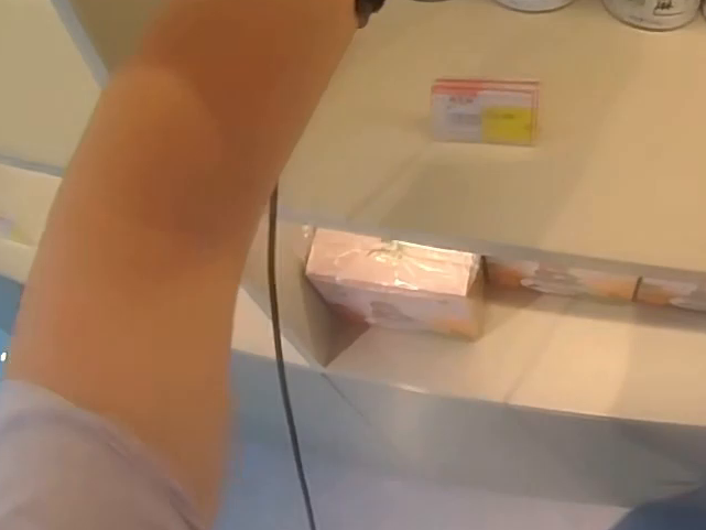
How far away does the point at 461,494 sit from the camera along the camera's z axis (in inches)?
52.34

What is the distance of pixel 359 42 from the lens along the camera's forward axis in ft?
1.683

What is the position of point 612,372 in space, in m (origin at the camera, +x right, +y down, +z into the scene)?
(0.289, 0.127, 0.730)

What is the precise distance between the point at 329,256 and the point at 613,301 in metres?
0.323

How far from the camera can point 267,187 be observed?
277mm

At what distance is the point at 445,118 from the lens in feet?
1.446

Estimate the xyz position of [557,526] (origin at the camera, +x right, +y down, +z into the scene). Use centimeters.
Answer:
(40.0, 57.7, 136.1)

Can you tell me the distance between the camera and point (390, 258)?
677 millimetres

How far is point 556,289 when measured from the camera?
74.2 cm

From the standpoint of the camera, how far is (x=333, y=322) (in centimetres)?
78.9

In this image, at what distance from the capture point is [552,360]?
75.7 centimetres

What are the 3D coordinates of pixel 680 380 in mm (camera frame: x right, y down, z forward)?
(362, 140, 701)

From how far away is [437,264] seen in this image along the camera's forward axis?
2.174ft
